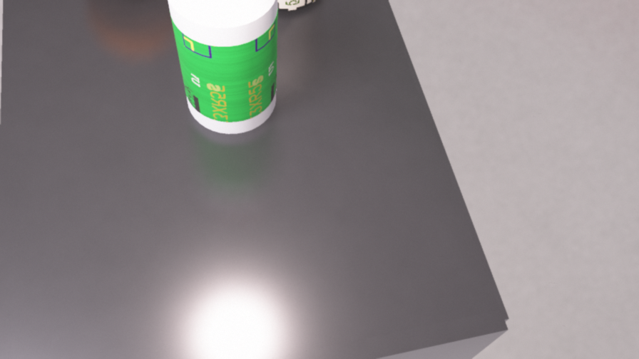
1. From where this photo was taken, how far away is pixel (x=428, y=90)?
1) 2214 mm 2) 400 mm 3) 707 mm 4) 1251 mm
4
2. Work out how far pixel (x=169, y=23) is from the camera's viewpoint.
1) 991 mm 2) 503 mm 3) 706 mm 4) 1391 mm
2
3. Of pixel (x=390, y=119) and pixel (x=614, y=271), which has the smaller depth?
1) pixel (x=390, y=119) 2) pixel (x=614, y=271)
1
4. Can you tell how far pixel (x=187, y=63) is from the camera?
1) 574 mm 2) 399 mm 3) 826 mm 4) 278 mm
2
5. From where this photo was taken, how far away is pixel (x=543, y=341)?
1) 506 mm 2) 253 mm 3) 1012 mm 4) 2024 mm
3
6. Tell me if pixel (x=433, y=98) is nearer to the camera than 2000 mm.
1) Yes 2) No
1
7. What's the spatial distance between pixel (x=543, y=341) and pixel (x=187, y=63)?
1) 398 mm 2) 838 mm 3) 3721 mm 4) 1766 mm
2
